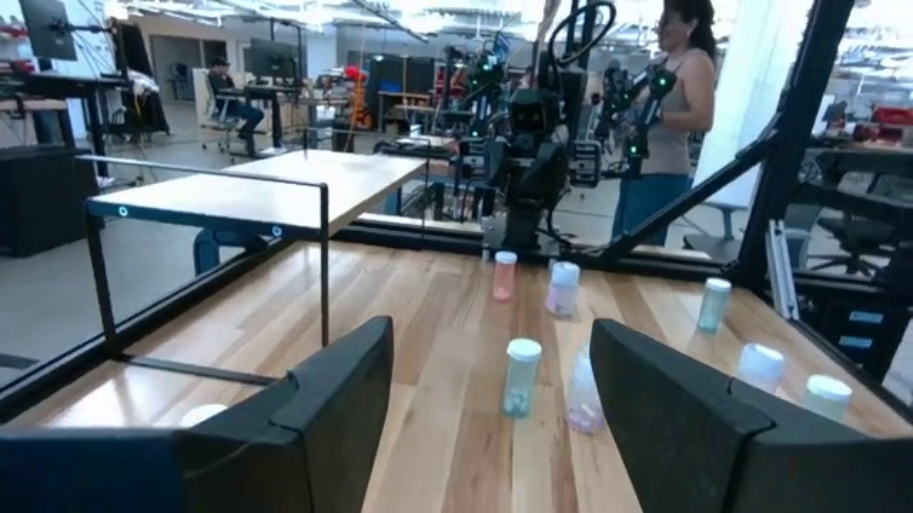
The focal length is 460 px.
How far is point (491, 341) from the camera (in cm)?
49.6
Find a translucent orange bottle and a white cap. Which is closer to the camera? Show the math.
Translucent orange bottle: pixel (505, 258), depth ≈ 58.2 cm
White cap: pixel (822, 385), depth ≈ 35.4 cm
Depths: 35.4 < 58.2
Closer to the camera: white cap
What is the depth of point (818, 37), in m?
0.59
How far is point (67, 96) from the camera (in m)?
3.05
